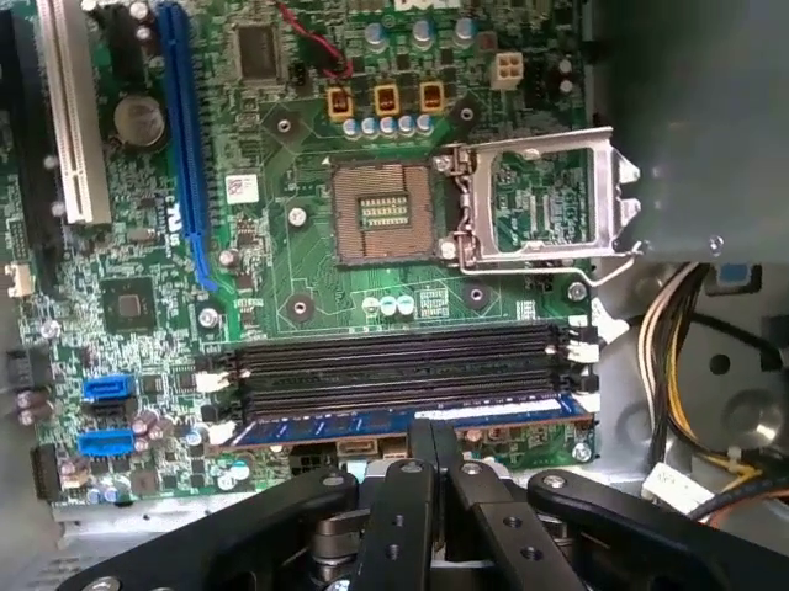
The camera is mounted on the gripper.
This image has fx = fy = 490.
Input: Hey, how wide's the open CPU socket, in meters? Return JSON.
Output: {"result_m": 0.040}
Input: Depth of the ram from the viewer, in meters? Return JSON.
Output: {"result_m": 0.187}
